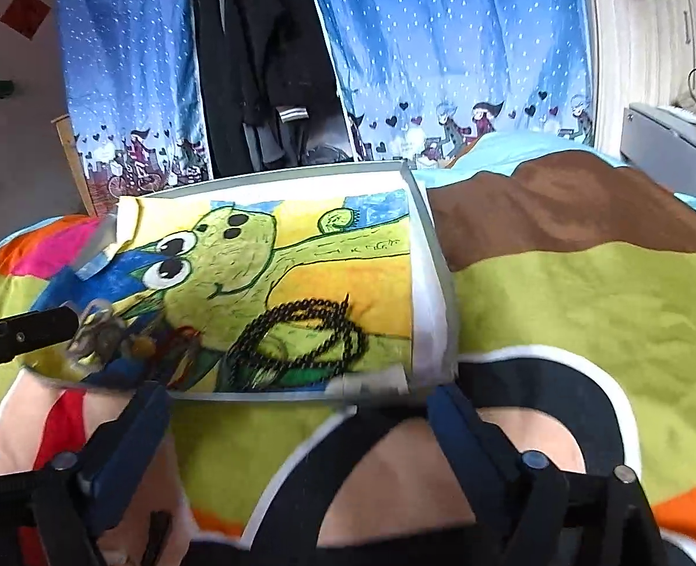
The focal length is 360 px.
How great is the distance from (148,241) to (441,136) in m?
0.727

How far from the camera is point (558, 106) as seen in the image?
2.131 feet

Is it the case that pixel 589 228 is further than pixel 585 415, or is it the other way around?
pixel 589 228

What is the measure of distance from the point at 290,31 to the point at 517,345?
92.3cm

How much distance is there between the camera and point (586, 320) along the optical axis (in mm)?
219

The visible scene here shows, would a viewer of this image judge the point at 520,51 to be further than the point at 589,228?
Yes

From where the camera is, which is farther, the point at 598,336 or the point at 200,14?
the point at 200,14

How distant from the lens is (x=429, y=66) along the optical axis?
72.7 cm

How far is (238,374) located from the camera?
0.767ft

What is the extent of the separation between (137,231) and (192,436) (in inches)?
10.41

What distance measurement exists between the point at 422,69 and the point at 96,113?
107.9 centimetres

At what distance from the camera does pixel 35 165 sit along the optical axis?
1.497 m

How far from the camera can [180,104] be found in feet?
2.779

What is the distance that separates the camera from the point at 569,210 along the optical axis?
299 mm

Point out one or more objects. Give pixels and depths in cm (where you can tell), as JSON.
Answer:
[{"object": "colourful blanket", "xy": [568, 302], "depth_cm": 23.2}, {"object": "small black stick", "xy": [157, 535], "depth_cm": 19.1}, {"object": "black necklace", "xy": [305, 331]}]

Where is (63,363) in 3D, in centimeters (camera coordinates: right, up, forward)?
(-23.6, -6.8, 22.6)

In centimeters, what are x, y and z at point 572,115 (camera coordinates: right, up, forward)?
(54.4, 38.7, 65.5)

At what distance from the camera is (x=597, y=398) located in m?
0.189
